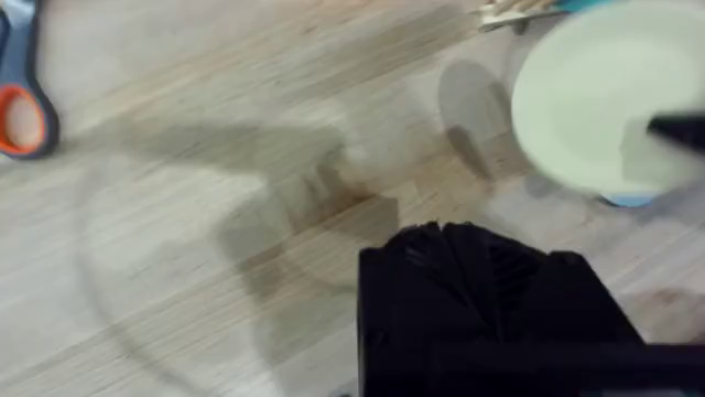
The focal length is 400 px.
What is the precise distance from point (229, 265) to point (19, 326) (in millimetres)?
151

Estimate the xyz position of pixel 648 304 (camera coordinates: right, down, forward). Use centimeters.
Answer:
(31.7, 10.8, 42.6)

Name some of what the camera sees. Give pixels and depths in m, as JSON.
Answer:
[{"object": "scissors", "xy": [20, 105], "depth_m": 0.276}]

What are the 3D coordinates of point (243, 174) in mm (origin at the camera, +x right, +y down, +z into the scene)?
(-84, -22, 320)

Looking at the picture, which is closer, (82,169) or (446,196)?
(82,169)

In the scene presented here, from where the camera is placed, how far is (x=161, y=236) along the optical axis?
308 millimetres

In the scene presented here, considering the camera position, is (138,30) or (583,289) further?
(138,30)

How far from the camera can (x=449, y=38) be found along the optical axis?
14.08 inches

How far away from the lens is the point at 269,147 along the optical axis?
32.3 cm

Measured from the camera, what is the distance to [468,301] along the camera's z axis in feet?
0.459

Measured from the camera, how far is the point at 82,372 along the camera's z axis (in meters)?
0.301

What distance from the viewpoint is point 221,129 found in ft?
1.029

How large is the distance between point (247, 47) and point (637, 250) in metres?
0.432

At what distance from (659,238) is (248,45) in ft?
1.489

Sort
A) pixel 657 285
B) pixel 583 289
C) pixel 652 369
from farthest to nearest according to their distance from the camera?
pixel 657 285
pixel 583 289
pixel 652 369

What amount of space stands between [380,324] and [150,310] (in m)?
0.246

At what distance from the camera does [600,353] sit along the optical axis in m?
0.108

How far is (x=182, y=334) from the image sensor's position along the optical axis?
316 millimetres
